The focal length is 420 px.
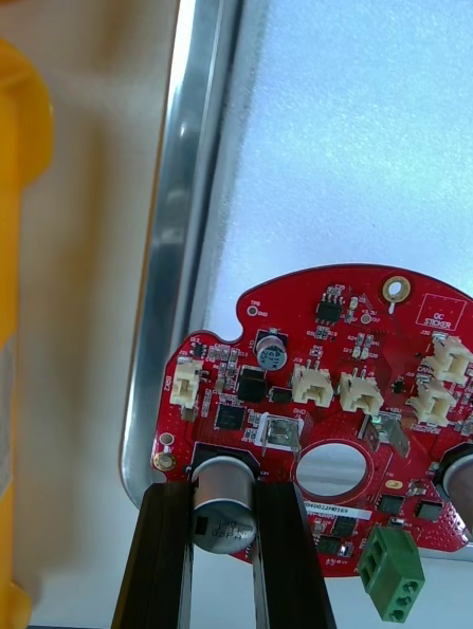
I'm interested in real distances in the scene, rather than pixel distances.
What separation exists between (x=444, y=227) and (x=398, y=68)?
0.199ft

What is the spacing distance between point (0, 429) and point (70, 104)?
12.9 centimetres

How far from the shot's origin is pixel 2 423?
16.9 cm

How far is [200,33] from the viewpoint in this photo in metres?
0.11

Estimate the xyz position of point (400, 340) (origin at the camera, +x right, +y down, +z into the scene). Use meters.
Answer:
(0.039, 0.006, 0.100)

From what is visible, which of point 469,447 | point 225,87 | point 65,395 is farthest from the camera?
point 65,395

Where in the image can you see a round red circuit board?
(329, 395)

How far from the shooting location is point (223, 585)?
230mm

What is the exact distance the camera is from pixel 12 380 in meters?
0.17

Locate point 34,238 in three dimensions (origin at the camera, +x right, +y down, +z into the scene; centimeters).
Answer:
(-7.7, -2.9, 15.5)

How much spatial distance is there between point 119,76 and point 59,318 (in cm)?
9.4

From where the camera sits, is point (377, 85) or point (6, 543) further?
point (6, 543)

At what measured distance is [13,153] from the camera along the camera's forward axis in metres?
0.13

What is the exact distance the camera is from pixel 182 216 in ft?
0.43

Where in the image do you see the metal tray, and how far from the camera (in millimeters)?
[177, 235], 134 millimeters

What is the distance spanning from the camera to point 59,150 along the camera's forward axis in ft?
0.47

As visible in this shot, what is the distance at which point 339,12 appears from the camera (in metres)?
0.13

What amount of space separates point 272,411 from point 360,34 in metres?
0.12

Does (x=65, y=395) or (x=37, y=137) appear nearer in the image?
(x=37, y=137)
